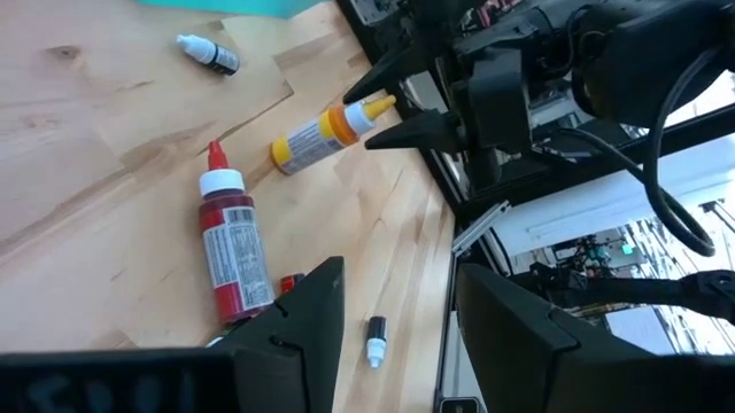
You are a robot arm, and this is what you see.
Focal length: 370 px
A gripper heading camera-left to come level with the orange-yellow bottle at pixel (330, 132) halts here. Which error is this, overshot or stopped short? stopped short
Stitching this image onto the left end of a panorama, would the red bottle at pixel (233, 244) sit nearer the stitch line than the far edge? no
